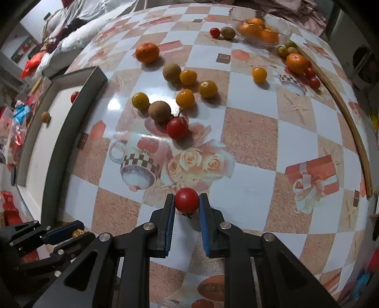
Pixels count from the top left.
### How broad is the red tomato @ [177, 127]?
Around 0.023 metres, I'd say.

### Tell me how far into the scene the tangerine @ [147, 53] sits, measured from the camera.
The camera is 0.167 metres from the tangerine @ [147, 53].

### Looking at this photo, what's the depth of the red tomato @ [177, 127]?
Roughly 0.138 metres from the viewpoint.

